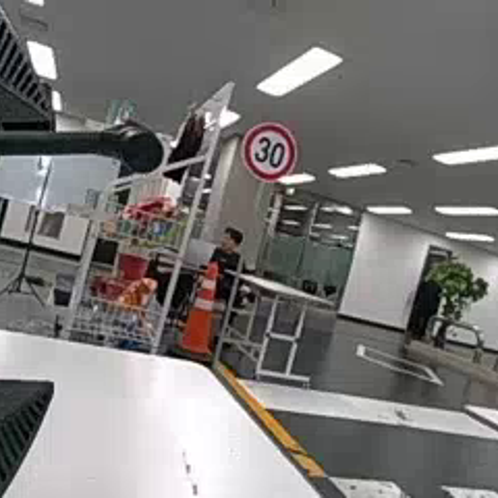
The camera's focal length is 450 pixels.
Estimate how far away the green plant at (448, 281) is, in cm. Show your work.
Real size: about 74.0 cm
Edges: (435, 266), (470, 304)
Size in pixels = sqrt((470 - 435)^2 + (304 - 266)^2) = 52 px
Distance = focal length * real size / size in pixels = 450 * 74.0 / 52 = 640.4 cm
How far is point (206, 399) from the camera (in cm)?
67.1
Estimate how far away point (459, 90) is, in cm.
365.6
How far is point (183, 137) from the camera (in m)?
1.43
